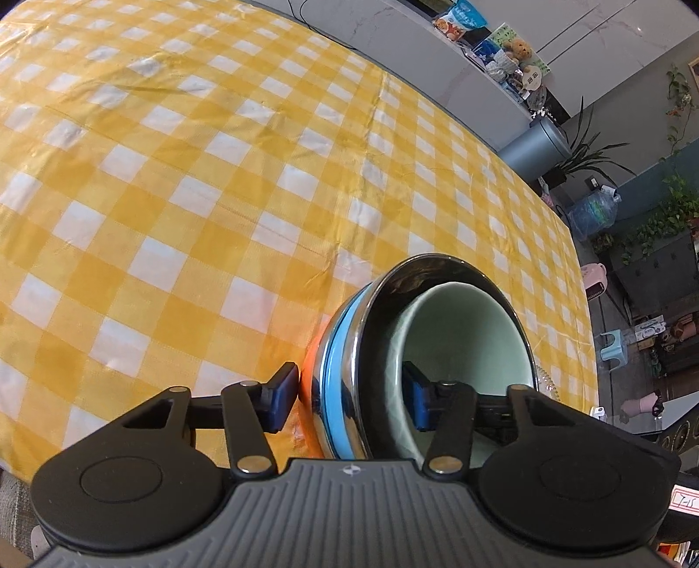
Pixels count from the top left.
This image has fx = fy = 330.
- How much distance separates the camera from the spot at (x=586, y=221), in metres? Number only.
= 1.877
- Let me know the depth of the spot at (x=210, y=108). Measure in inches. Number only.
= 8.8
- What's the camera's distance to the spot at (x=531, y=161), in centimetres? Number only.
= 139.6
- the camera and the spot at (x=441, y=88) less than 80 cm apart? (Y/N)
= N
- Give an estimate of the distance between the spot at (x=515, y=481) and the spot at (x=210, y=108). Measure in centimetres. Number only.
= 30.0
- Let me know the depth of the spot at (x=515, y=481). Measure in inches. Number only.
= 2.0
